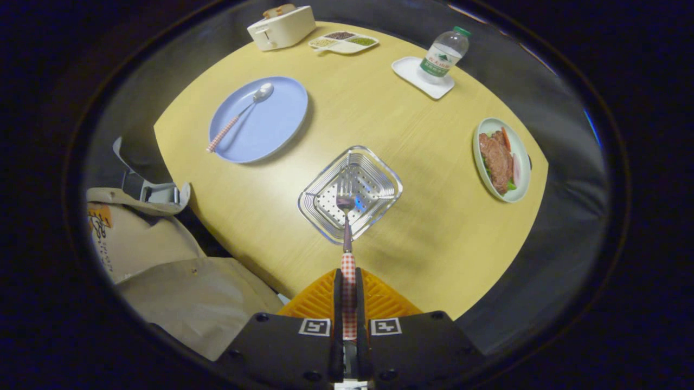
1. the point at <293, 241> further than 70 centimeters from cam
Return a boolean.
false
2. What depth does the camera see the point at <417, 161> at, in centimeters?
28.6 centimeters
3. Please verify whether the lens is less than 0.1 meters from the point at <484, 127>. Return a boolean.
false
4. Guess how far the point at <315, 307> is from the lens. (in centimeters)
8.5 centimeters
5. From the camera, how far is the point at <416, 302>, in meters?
0.296 meters
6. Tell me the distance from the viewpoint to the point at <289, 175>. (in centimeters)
28.2 centimeters
